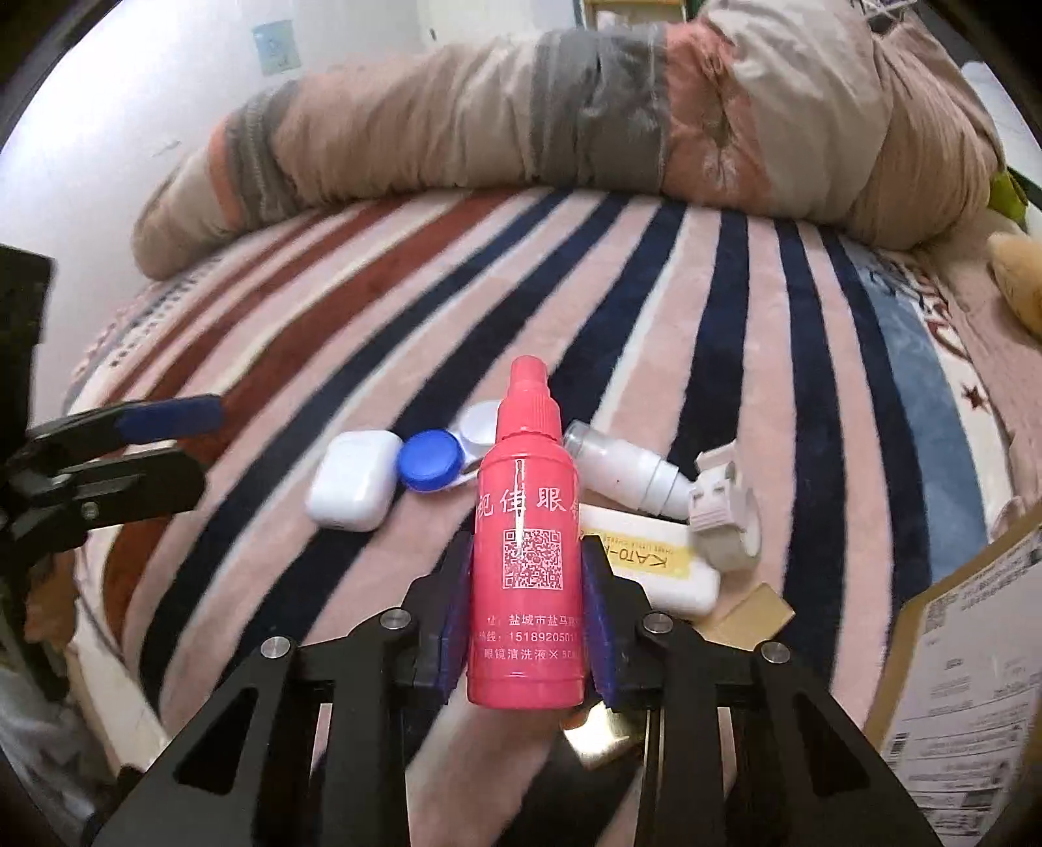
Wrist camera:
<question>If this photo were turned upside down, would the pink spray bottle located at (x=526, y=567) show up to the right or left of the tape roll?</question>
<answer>Right.</answer>
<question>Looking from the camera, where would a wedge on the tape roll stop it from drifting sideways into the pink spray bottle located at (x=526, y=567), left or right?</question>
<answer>Left.</answer>
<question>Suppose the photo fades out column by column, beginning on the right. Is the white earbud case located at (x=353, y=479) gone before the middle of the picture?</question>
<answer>No.</answer>
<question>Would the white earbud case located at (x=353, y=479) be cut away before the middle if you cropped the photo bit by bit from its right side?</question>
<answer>No.</answer>
